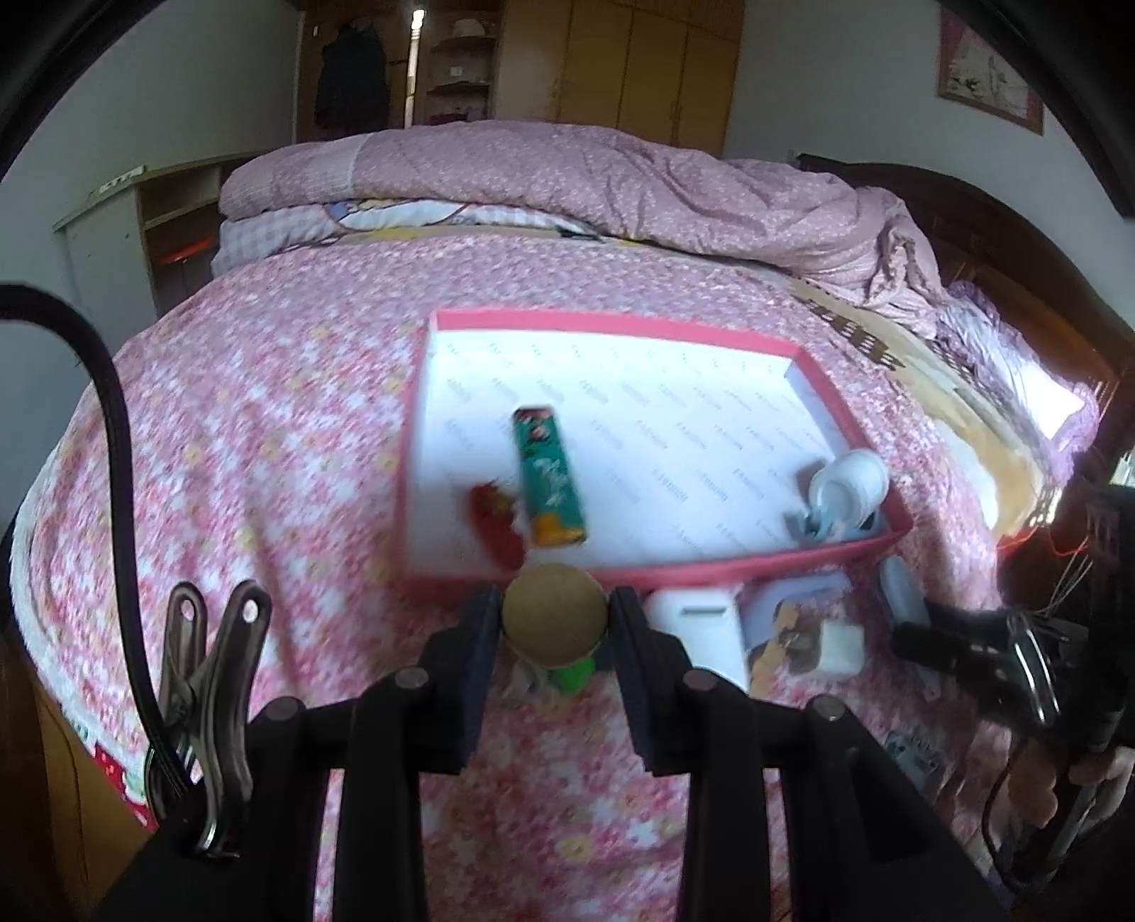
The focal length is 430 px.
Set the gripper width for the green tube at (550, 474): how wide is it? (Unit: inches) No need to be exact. 1 in
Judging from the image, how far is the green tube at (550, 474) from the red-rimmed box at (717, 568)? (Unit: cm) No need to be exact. 9 cm
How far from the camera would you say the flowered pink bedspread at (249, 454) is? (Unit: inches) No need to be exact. 7 in
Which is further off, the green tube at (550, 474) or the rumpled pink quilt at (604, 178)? the rumpled pink quilt
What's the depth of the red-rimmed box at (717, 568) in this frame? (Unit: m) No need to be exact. 0.17 m
